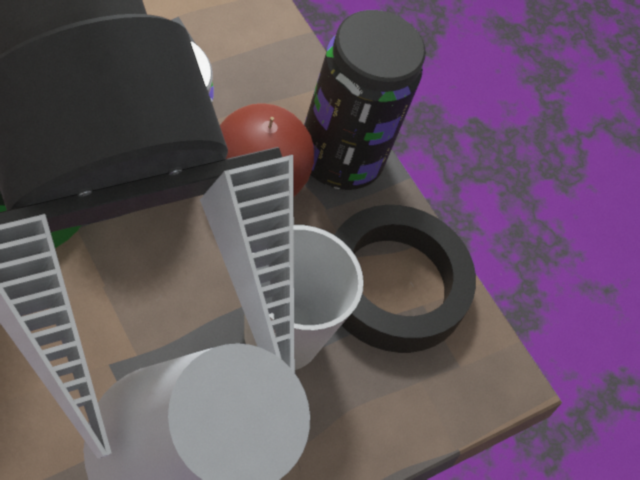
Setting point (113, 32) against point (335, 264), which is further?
point (335, 264)

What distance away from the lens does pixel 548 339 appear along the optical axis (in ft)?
5.704

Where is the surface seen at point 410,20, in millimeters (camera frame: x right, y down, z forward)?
(152, -368, 2014)

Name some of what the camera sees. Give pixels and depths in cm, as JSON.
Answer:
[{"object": "cup", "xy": [204, 419], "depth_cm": 37.7}]

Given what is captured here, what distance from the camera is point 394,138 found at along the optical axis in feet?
2.887

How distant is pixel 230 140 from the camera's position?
0.848m

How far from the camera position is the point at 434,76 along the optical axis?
6.427ft

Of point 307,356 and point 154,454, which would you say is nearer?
point 154,454

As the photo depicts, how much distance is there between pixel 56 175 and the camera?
0.400 meters

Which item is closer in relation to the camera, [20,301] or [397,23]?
[20,301]

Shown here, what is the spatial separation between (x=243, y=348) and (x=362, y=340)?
469 millimetres

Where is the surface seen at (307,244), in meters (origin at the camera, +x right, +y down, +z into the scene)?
(-0.008, 0.003, 0.801)

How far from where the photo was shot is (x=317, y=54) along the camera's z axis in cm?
98.4

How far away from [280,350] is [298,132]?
427 mm

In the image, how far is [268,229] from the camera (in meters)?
0.462

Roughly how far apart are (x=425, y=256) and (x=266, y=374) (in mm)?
524

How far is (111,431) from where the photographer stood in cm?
42.6

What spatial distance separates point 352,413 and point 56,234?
237 mm
